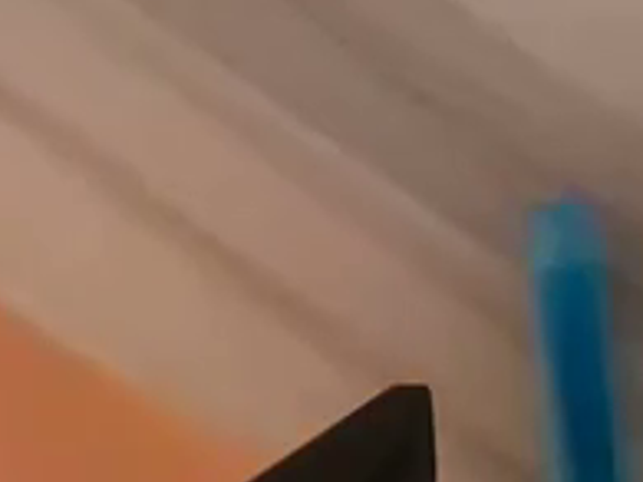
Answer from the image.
Q1. Now find how far the spot at (539, 444) is from the spot at (380, 434). (Unit: centimeters) Answer in a sentence.
A1. They're about 6.1 cm apart.

Q2. Check whether the distance from the camera to the spot at (74, 21) is below 34 cm. True or false?
A2. true

Q3. Please tell me whether the spot at (469, 61) or the spot at (93, 212) is farther from the camera. Answer in a sentence.
A3. I'd go with the spot at (93, 212).

Q4. How far does the spot at (328, 216) sit from the spot at (93, 212)? (Unit: centimeters) Answer in a sentence.
A4. I get 3.8 cm.

Q5. What is the distance between the camera and the spot at (539, 444)? (Unit: centimeters) Answer in a sentence.
A5. I'd estimate 14.7 cm.

Q6. Guess how far the spot at (232, 64) is from the lens. (Unit: centimeters) Tell me briefly.
A6. Maybe 16.1 cm.

